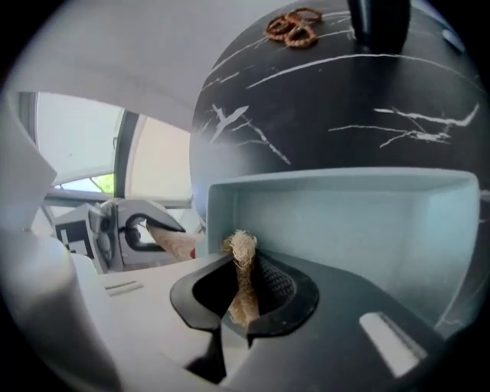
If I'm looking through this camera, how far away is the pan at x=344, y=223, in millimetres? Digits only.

65

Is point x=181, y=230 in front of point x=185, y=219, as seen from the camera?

yes

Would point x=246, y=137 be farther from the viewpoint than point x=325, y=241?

yes

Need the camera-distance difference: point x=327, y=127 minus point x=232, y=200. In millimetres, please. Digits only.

-44

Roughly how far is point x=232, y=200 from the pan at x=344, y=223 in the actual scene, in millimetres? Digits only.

102

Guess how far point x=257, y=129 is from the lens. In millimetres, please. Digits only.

120

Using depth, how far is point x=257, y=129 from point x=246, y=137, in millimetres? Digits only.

17

